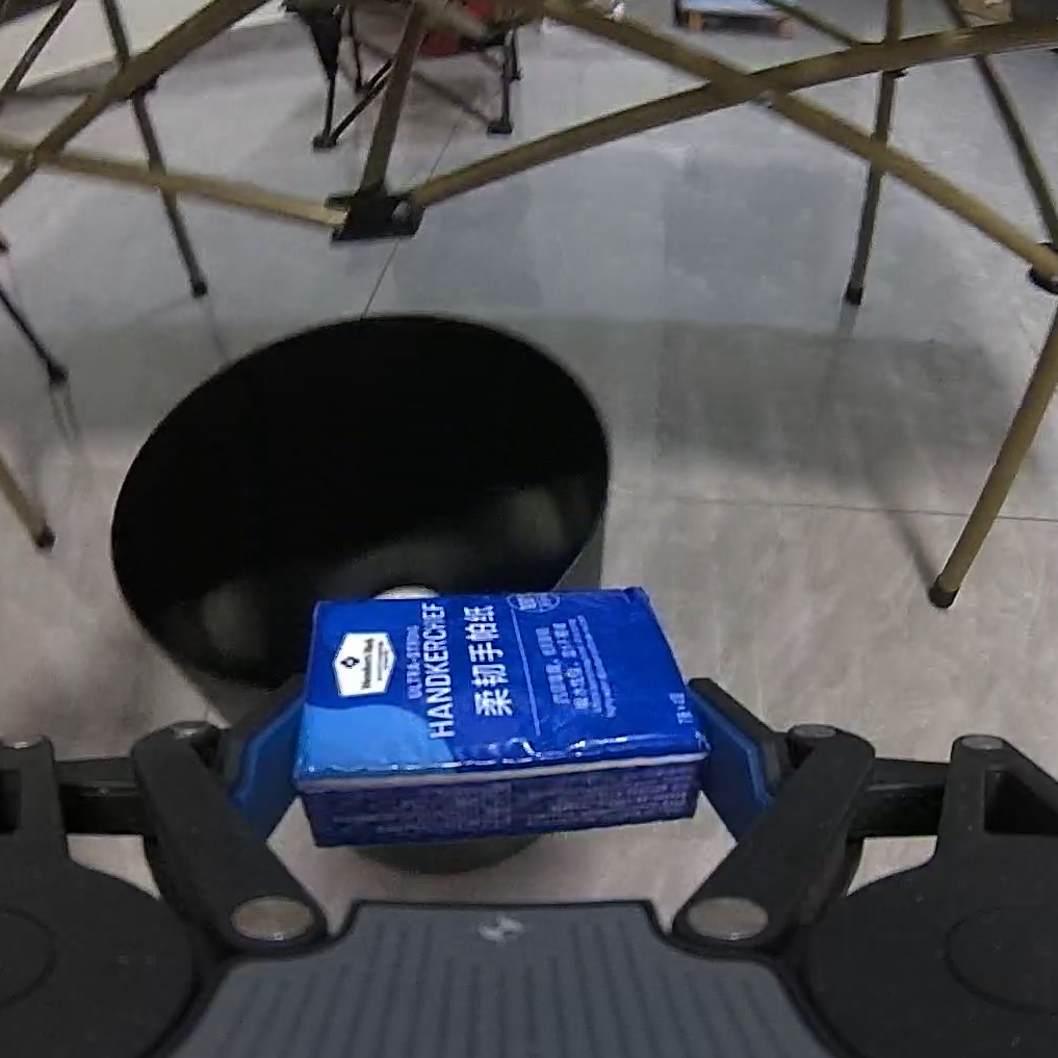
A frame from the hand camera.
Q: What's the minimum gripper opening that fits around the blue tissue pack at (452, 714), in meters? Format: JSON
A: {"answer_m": 0.06}
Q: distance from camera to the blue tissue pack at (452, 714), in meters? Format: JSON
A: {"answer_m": 0.12}
